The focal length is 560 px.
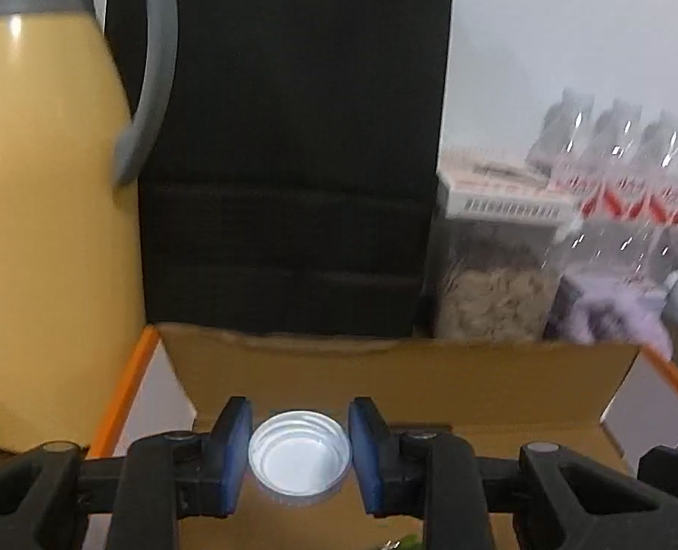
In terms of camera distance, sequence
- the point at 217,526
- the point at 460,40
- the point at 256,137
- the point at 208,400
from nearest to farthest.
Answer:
the point at 217,526, the point at 208,400, the point at 256,137, the point at 460,40

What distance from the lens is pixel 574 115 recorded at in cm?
48.9

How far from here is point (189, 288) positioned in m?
0.432

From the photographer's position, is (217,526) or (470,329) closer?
(217,526)

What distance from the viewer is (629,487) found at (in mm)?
82

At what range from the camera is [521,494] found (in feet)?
0.316

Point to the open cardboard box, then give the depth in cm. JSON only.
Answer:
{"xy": [403, 381], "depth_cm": 33.9}

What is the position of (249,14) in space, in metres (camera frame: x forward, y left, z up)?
(0.364, 0.062, 0.187)

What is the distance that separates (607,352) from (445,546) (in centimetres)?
32.3

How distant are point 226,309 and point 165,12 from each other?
0.845 feet

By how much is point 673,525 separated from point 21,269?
0.933ft

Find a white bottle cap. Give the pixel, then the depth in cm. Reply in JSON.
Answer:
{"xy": [299, 457], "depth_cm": 13.0}

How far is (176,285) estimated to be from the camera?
1.414ft

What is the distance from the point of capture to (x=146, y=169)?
400 mm

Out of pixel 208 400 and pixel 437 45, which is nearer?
pixel 208 400

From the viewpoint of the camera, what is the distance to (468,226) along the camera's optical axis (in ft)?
1.351

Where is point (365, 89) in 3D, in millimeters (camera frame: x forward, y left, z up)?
(384, -20, 133)

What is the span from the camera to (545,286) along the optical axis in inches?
17.37

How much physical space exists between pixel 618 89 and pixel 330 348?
16.78 inches
